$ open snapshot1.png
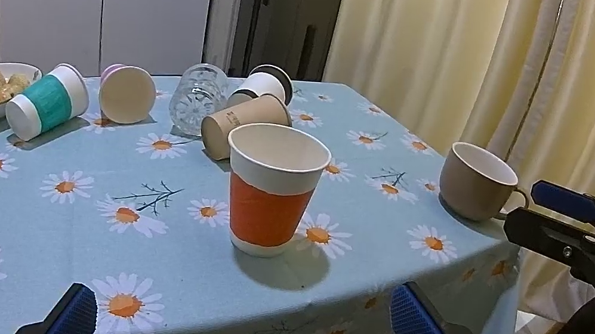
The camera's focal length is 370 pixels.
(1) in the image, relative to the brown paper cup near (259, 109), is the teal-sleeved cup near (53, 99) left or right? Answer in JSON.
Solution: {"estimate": "left"}
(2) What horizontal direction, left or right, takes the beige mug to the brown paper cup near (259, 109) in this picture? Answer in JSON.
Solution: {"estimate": "left"}
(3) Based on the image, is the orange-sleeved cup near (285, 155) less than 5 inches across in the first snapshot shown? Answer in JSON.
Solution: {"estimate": true}
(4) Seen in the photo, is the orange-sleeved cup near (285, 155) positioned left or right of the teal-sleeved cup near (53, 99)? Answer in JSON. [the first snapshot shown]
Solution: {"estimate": "right"}
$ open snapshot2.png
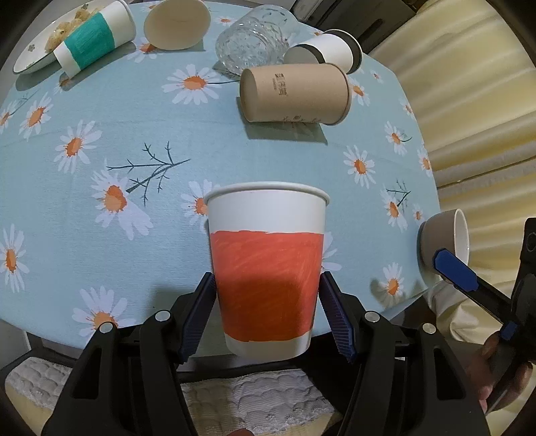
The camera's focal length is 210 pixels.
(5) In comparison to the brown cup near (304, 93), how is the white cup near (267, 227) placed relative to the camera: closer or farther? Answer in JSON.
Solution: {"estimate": "closer"}
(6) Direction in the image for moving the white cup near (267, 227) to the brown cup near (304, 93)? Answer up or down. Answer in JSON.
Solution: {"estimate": "up"}
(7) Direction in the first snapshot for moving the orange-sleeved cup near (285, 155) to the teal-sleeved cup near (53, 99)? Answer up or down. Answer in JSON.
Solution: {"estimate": "up"}
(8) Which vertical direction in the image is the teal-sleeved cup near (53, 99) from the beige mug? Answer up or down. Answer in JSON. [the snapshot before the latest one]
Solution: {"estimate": "up"}
